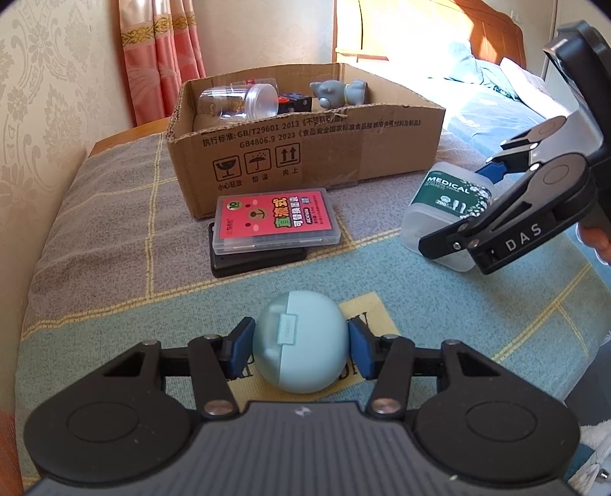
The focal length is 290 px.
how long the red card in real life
7.8 centimetres
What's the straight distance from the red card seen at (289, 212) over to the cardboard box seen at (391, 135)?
12.0 centimetres
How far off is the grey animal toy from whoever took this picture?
33.1 centimetres
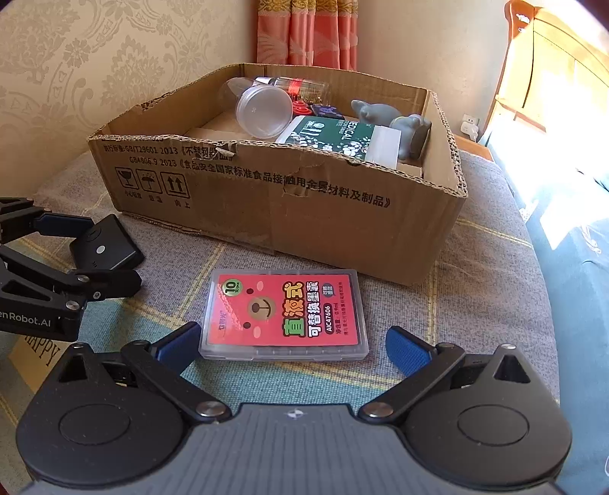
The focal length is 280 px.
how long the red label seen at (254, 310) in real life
7.9 centimetres
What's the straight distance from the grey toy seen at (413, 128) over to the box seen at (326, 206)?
14.5 centimetres
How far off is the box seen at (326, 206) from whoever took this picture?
14.2 centimetres
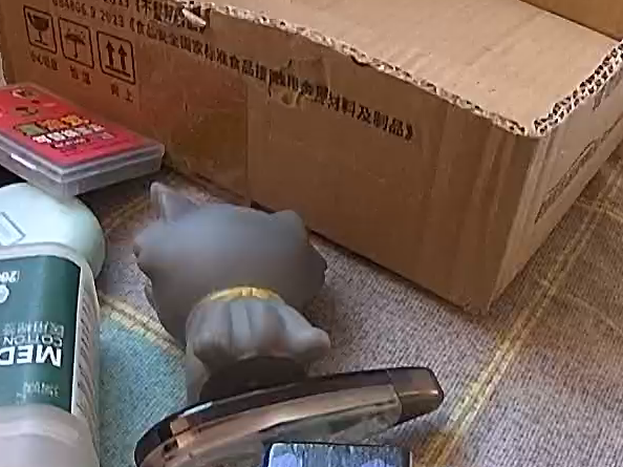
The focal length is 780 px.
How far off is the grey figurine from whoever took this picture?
21.5 centimetres
